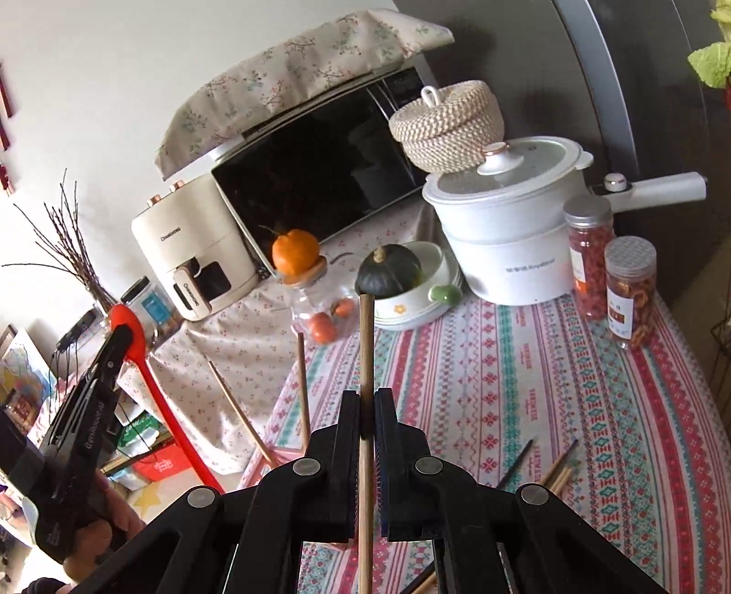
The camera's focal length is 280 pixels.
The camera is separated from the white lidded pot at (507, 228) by 36 cm.
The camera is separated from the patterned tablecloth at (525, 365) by 37 cm.
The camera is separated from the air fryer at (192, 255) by 65 cm.
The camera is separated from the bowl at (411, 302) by 48 cm.
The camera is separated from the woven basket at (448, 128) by 39 cm.
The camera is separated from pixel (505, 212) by 35 cm.
